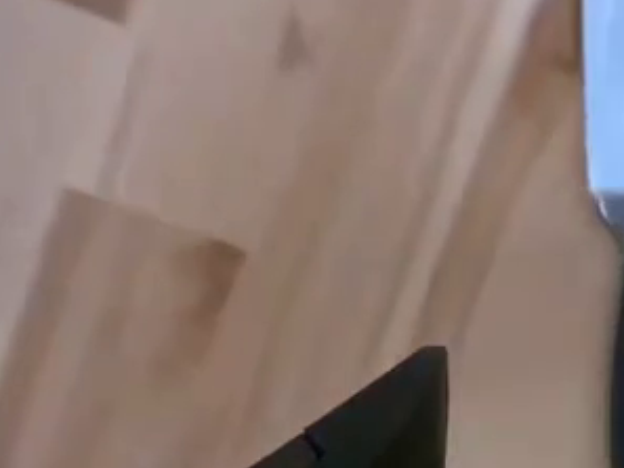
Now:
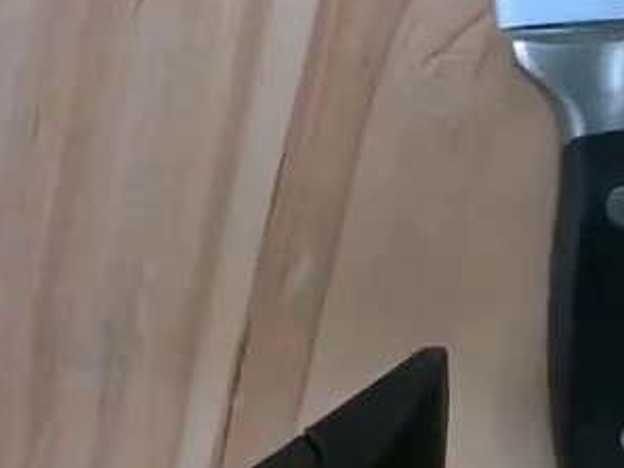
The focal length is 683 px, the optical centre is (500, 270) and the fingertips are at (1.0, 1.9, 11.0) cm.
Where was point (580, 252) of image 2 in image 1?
out of view
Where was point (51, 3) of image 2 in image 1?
[309, 150]
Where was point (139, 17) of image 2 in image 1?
[363, 158]
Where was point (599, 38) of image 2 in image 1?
out of view
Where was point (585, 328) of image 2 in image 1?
out of view
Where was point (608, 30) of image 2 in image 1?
out of view
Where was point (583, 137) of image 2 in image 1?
out of view
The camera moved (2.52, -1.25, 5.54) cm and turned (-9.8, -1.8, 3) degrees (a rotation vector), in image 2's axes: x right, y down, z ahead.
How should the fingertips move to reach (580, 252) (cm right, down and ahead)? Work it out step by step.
In image 1: out of view, so can't triangulate
Estimated depth ≈ 10.0 cm
Right of the camera = (x - centre x) × depth / focal length = (580 - 500) × 10.0 / 683 = 1.2 cm
Down from the camera = (y - centre y) × depth / focal length = (252 - 270) × 10.0 / 683 = -0.3 cm
Offset = (right, down, depth) - fingertips = (1.2, -0.3, 10.0) - (1.0, 1.9, 11.0) = (0.2, -2.2, -1.0) cm
Between the fingers? no
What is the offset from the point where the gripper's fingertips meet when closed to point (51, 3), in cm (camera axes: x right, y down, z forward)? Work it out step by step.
In image 1: (309, 150)
Lens distortion: small
Without the rotation = (309, 150) rotated by (9.8, 1.8, -3) degrees = (315, 36)
Parallax in x = 315 - 51 = 264 px
Pixels from centre = 315 - 500 = -185 px
Depth = (focal length × move right - pixels from centre × move ahead) / parallax = (683 × 2.52 - (-185) × 5.54) / 264 = (1721.16 - (-1024.9)) / 264 = 2746.06 / 264 = 10.4 cm
Right of the camera = (x - centre x) × depth / focal length = (51 - 500) × 10.4 / 683 = -6.8 cm
Down from the camera = (y - centre y) × depth / focal length = (3 - 270) × 10.4 / 683 = -4.1 cm
Offset = (right, down, depth) - fingertips = (-6.8, -4.1, 10.4) - (1.0, 1.9, 11.0) = (-7.8, -6.0, -0.6) cm
Between the fingers? no
